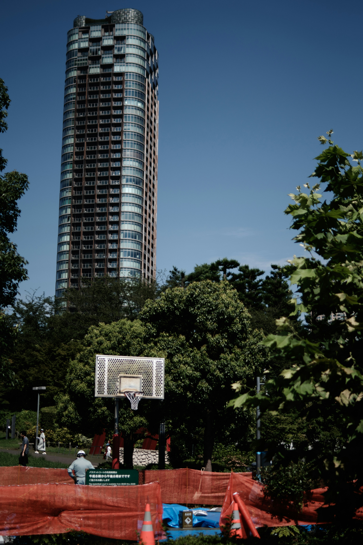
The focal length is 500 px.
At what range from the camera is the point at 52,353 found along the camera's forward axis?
166 ft

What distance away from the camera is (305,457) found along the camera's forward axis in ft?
18.3

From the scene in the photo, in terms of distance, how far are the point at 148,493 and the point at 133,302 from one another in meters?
51.7

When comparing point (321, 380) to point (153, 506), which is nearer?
point (321, 380)

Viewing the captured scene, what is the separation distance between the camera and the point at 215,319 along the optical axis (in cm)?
2530

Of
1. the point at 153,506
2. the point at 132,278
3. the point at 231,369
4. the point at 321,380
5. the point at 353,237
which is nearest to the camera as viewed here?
the point at 321,380

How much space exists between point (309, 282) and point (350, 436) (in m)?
1.61

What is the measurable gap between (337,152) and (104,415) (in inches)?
889

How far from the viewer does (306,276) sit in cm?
518

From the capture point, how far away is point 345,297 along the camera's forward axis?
5.04 m

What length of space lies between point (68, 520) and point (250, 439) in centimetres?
2062

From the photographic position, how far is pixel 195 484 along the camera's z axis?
15156 millimetres

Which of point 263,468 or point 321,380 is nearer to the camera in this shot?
point 321,380

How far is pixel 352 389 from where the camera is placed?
500cm

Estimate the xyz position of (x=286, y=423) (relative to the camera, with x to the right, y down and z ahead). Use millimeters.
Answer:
(6120, 8858, 29484)

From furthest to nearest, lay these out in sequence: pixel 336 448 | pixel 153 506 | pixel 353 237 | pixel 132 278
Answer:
pixel 132 278, pixel 153 506, pixel 336 448, pixel 353 237

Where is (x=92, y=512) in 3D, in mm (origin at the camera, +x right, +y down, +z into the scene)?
(-1753, 4728, 9906)

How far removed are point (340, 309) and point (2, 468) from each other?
12.1 m

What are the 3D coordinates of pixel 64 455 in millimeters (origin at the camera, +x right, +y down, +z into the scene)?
(-7800, 12181, 33594)

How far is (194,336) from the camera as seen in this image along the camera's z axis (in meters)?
25.2

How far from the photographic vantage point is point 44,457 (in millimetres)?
28516

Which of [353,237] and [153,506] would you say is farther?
[153,506]

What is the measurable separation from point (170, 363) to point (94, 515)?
14.9m
